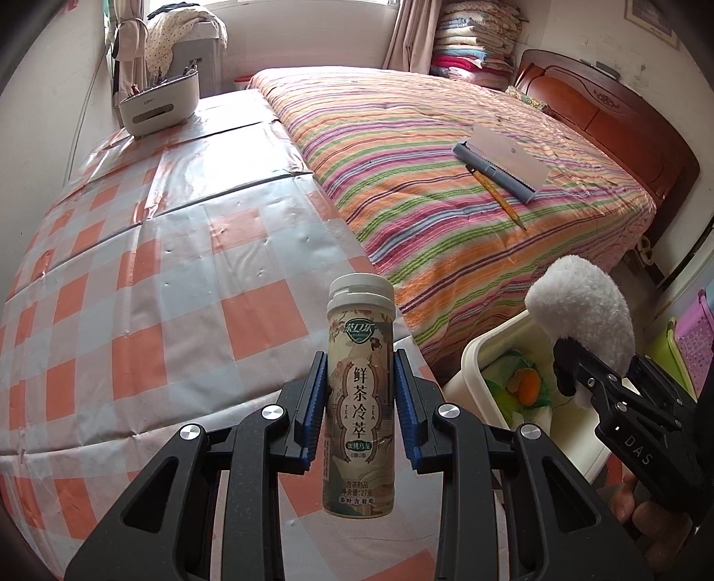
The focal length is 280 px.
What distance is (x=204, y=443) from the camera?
0.062 metres

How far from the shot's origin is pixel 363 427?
0.092 metres

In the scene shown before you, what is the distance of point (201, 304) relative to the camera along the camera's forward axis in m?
0.196

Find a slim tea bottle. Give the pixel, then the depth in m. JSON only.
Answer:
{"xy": [360, 402], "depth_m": 0.096}

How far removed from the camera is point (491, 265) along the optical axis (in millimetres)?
272

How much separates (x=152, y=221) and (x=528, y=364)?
0.508m

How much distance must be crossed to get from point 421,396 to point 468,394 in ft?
0.405

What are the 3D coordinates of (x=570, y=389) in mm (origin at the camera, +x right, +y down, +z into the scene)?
(138, 62, 132)

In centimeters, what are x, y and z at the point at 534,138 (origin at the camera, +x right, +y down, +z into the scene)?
(57.2, -50.6, 65.0)

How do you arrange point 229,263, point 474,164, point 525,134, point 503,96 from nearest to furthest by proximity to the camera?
point 229,263
point 474,164
point 525,134
point 503,96

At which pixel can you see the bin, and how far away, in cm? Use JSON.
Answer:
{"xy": [487, 353], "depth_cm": 20.5}

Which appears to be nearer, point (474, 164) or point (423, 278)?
point (423, 278)

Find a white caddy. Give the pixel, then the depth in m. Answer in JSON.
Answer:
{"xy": [159, 105], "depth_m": 0.380}

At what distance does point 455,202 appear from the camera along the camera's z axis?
0.305 meters

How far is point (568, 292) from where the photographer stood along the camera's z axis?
12.6 cm

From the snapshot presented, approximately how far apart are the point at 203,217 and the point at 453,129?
0.497 metres

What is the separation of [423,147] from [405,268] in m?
0.253

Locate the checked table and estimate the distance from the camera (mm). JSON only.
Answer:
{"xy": [179, 268], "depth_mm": 215}

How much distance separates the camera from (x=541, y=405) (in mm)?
265

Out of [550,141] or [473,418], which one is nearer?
[473,418]

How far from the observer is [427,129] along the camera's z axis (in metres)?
0.451
